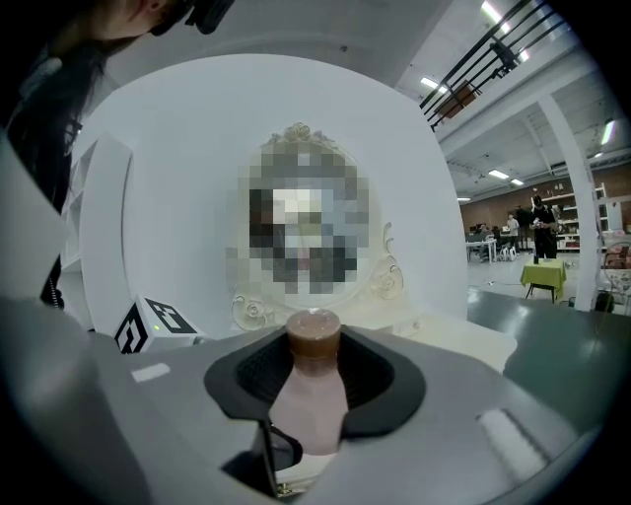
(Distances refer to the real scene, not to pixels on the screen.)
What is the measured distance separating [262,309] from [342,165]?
0.60m

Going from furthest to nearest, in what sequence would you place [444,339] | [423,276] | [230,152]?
[423,276] > [230,152] > [444,339]

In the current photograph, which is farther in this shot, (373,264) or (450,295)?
(450,295)

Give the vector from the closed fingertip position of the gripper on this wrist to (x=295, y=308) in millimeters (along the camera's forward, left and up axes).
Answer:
(376, 62, -138)

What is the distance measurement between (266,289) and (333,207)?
0.38 m

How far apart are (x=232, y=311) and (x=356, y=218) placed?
22.27 inches

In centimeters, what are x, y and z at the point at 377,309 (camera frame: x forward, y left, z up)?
(52.0, -23.1, -21.8)

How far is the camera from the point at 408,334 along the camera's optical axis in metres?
0.42

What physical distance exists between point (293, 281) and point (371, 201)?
16.16 inches

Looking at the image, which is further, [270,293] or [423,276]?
[423,276]

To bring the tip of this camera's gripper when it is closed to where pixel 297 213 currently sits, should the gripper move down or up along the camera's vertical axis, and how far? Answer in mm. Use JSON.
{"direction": "up", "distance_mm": 190}

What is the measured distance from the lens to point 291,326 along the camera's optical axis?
0.296 feet

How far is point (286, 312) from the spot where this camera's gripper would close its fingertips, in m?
0.42

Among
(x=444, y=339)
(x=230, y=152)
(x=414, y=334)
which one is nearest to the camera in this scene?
(x=444, y=339)

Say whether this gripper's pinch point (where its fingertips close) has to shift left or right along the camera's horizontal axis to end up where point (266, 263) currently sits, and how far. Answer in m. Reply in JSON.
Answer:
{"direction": "left", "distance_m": 0.165}

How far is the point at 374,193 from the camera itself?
52.9 centimetres

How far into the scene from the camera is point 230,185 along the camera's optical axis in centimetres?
48.3

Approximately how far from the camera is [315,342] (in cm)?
8.2

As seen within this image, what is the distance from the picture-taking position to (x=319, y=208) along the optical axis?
0.54m

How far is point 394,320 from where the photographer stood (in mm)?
419

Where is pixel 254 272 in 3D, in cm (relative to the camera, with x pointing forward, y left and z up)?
(46.8, 20.0, -7.0)

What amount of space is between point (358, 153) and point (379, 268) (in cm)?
47.0

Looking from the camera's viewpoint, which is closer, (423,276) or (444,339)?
(444,339)

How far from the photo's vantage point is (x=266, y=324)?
47.3cm

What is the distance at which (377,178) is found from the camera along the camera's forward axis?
54.3 centimetres

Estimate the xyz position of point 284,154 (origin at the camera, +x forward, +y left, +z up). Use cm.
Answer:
(50.2, 11.9, 36.8)

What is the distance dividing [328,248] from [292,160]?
1.200 feet
